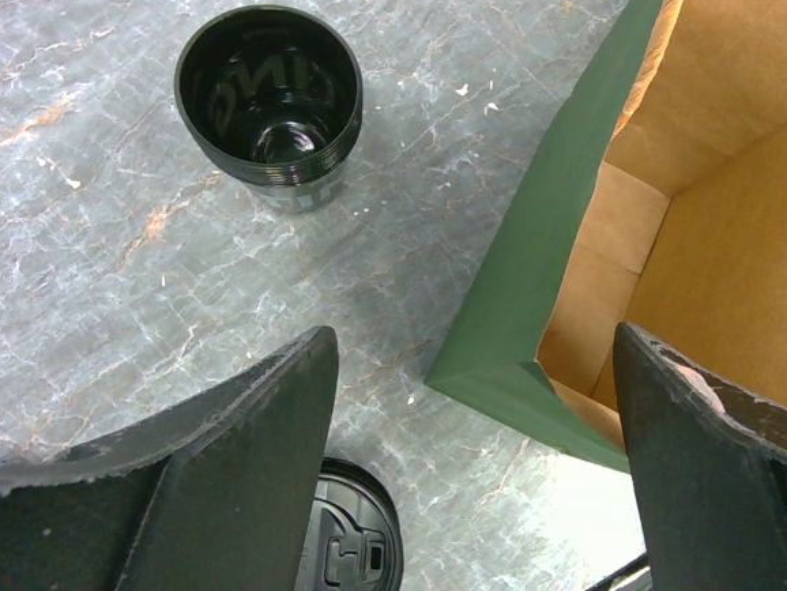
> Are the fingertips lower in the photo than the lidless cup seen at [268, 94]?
yes
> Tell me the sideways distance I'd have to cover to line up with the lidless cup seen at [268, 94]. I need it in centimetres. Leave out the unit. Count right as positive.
-12.5
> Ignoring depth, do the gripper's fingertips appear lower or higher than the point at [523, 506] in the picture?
higher
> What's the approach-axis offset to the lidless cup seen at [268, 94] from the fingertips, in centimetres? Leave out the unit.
22.7
